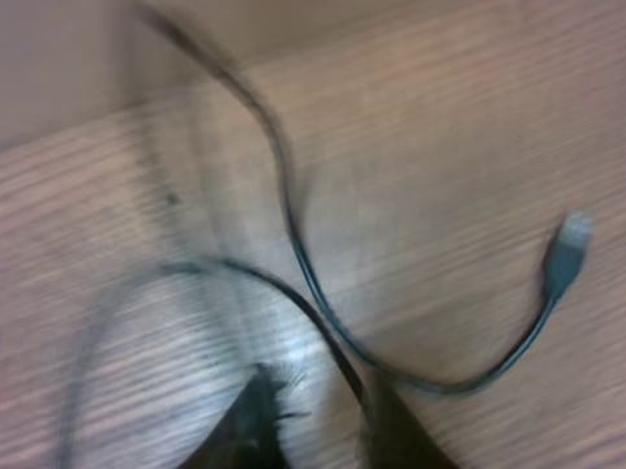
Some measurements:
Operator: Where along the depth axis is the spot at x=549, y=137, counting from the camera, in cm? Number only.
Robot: 22.7
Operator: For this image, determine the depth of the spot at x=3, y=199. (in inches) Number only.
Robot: 9.5
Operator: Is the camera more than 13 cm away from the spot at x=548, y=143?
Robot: yes
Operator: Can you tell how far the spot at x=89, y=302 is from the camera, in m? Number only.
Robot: 0.223
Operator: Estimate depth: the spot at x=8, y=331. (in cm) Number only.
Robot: 22.2
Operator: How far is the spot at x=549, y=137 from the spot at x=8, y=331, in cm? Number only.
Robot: 30.5
